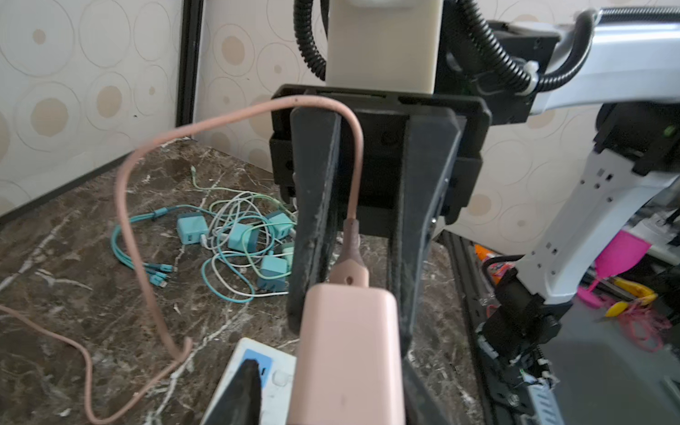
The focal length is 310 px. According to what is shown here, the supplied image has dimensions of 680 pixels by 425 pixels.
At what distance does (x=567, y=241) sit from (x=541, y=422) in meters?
0.254

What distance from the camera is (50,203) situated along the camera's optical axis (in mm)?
449

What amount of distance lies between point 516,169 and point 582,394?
41.2 cm

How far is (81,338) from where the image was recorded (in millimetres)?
332

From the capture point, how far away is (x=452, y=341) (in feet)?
1.730

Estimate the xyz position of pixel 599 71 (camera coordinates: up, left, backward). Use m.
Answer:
(0.104, -0.202, -0.246)

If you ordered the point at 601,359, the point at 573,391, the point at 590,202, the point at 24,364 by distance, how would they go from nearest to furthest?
1. the point at 24,364
2. the point at 590,202
3. the point at 573,391
4. the point at 601,359

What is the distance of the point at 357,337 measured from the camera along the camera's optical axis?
8.0 cm

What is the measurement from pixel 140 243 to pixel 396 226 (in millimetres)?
476

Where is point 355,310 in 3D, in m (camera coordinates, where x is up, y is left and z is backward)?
(-0.025, -0.004, -0.084)

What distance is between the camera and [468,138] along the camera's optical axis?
0.145m

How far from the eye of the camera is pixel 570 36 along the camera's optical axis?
8.89 inches

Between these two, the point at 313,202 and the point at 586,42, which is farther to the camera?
the point at 586,42

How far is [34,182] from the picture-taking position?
1.524ft

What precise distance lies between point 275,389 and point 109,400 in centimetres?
16.3

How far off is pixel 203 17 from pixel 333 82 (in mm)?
700

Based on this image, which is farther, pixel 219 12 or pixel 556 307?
pixel 219 12

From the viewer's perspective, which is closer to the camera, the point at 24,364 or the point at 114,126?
the point at 24,364

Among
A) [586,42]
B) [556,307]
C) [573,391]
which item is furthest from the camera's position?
[573,391]

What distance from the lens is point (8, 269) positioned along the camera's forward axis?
358 mm

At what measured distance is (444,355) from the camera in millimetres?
500

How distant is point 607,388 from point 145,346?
29.02 inches

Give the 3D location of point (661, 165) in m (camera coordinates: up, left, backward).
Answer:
(0.045, -0.319, -0.319)
